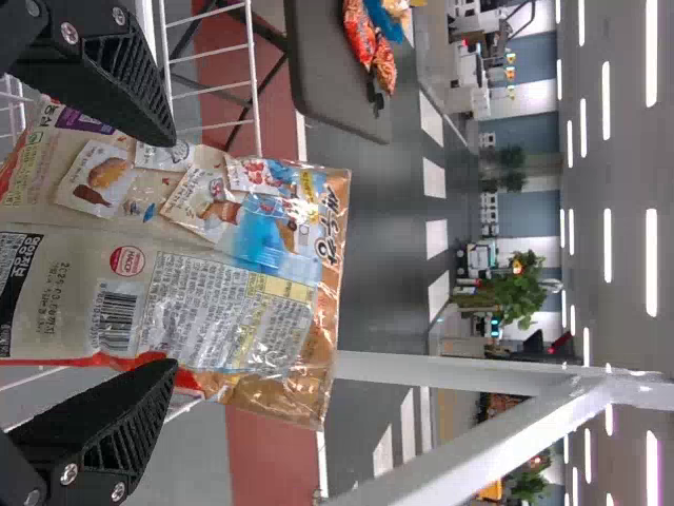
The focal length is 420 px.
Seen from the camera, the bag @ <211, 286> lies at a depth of 20.4 cm.
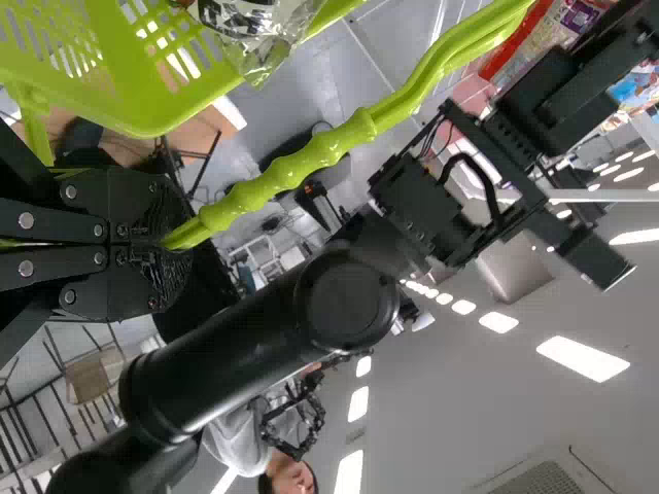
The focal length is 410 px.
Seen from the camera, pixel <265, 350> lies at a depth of 27.2 cm.
